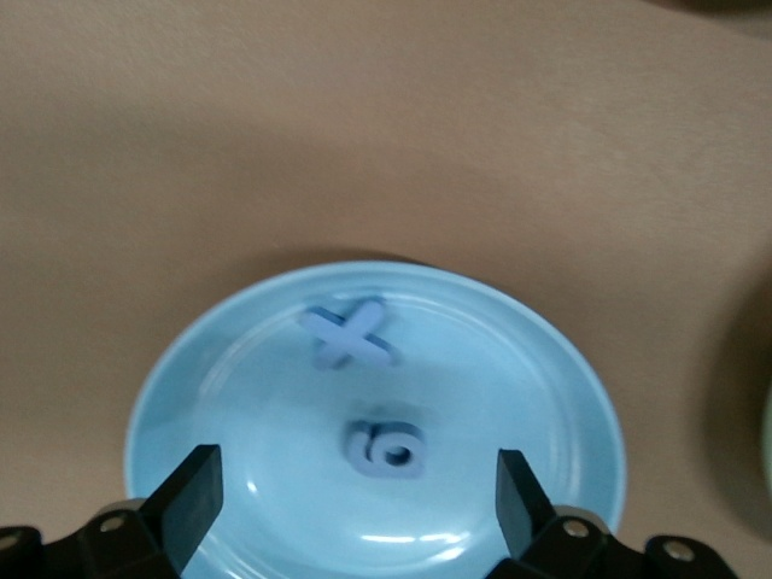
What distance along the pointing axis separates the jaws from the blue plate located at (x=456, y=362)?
~2.9 centimeters

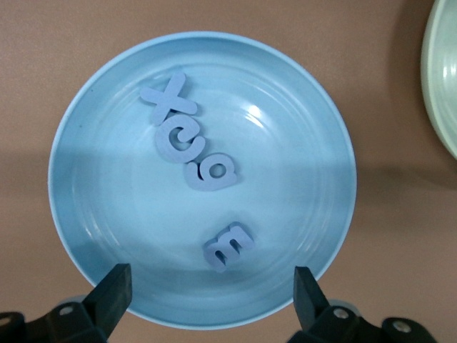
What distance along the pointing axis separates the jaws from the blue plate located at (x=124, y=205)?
~3.5 centimeters

